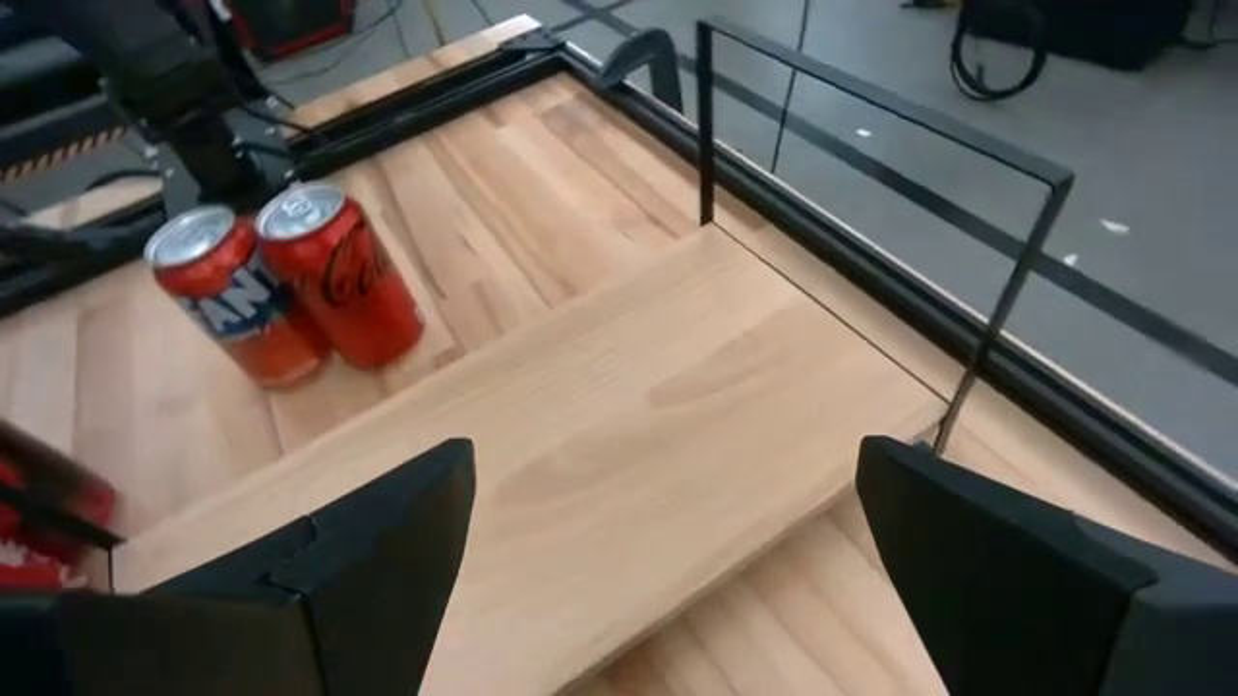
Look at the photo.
Do you know how wide the red can at x=324, y=252 is, in centimeters? Answer: 6.0 cm
real length of the red can at x=324, y=252, in centimeters? Answer: 12.8 cm
